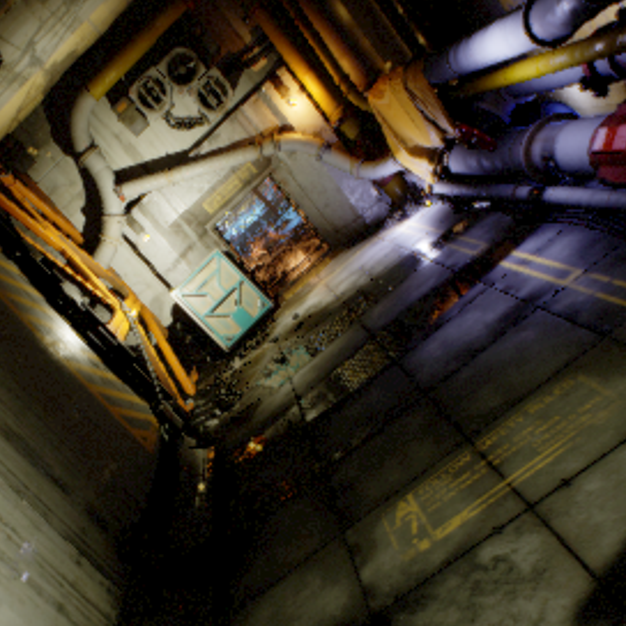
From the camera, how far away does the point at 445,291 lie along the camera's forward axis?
1112 centimetres

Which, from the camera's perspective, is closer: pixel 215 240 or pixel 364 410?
pixel 364 410

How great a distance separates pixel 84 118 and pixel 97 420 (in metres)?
9.34

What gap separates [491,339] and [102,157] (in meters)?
11.6

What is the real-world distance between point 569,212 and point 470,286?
1.46m

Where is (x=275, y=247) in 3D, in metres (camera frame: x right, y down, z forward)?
(-1.45, -2.01, 25.93)

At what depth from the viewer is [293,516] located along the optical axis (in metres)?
8.19

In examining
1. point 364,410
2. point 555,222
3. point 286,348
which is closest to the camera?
point 364,410

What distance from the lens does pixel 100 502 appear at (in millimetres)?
8104

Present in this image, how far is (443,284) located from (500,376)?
12.4 ft

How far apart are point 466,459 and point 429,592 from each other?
1.61m

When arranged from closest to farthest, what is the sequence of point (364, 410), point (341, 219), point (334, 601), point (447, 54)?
point (334, 601) → point (364, 410) → point (447, 54) → point (341, 219)

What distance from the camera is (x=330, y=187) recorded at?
18.3 meters

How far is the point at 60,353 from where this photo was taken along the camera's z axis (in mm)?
10616

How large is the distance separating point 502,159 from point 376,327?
3.28 metres

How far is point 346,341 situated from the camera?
40.5 feet

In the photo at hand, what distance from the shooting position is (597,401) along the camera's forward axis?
6347mm

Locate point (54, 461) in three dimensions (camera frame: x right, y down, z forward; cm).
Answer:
(-294, 169, 787)

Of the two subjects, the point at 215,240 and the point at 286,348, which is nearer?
the point at 286,348

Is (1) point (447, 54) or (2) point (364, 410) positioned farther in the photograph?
(1) point (447, 54)

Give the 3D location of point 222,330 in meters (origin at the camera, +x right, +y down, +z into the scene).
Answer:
(-2.24, 0.52, 17.62)

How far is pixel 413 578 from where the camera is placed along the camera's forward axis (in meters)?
5.83

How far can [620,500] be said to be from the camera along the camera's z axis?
5170 millimetres
